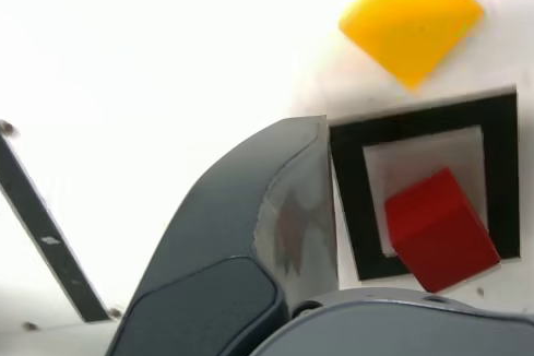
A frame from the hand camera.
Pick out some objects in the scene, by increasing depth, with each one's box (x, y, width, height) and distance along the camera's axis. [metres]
1. red cube: [385, 168, 114, 125]; 0.202 m
2. black square frame: [330, 88, 190, 192]; 0.214 m

